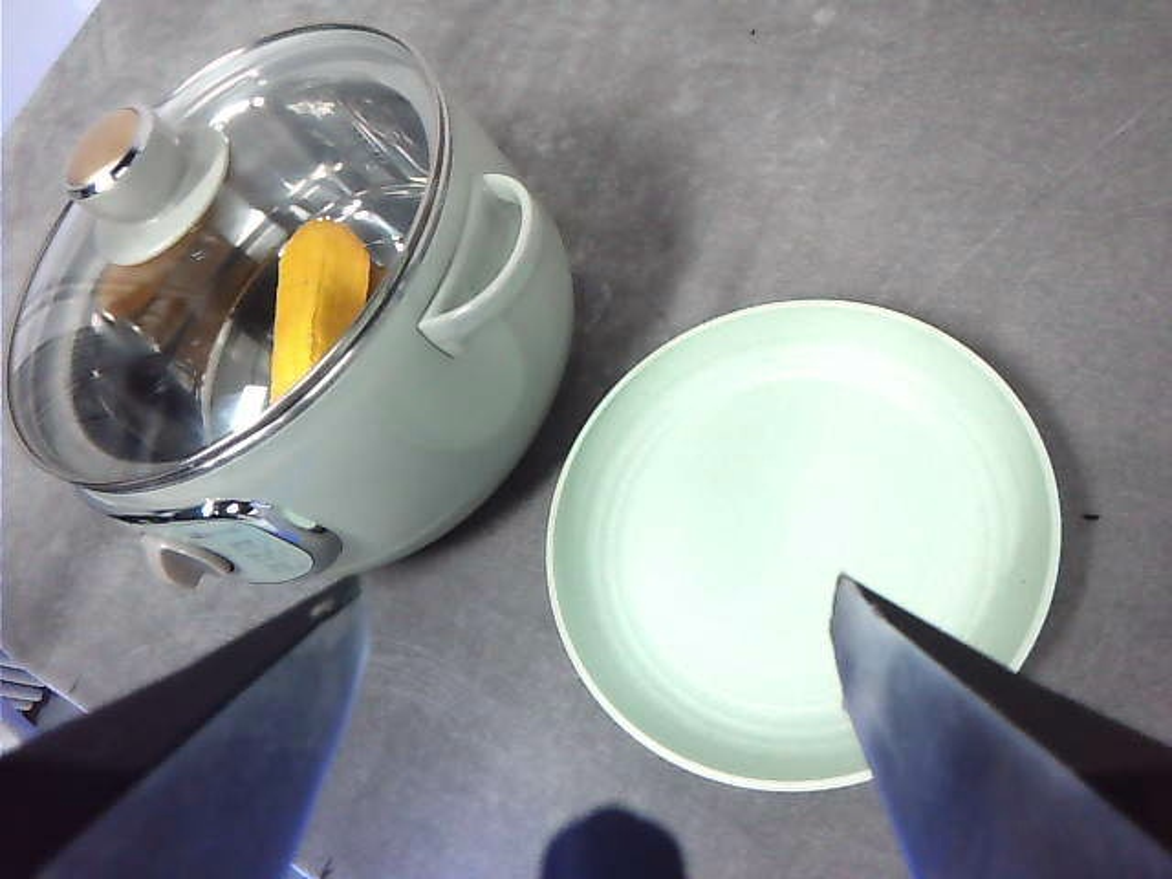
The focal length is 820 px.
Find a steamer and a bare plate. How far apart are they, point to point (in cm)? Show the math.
Steamer: pixel (394, 422), depth ~ 32.4 cm
Bare plate: pixel (804, 531), depth ~ 34.1 cm
Difference in the image plane ~ 17.1 cm
Depth difference = 34.1 - 32.4 = 1.7 cm
Straight-line distance = sqrt(difference in the image plane**2 + depth difference**2) = sqrt(17.1**2 + 1.7**2) = 17.2 cm
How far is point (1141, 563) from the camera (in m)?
0.292
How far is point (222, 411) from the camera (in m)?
0.455
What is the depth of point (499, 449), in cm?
37.3
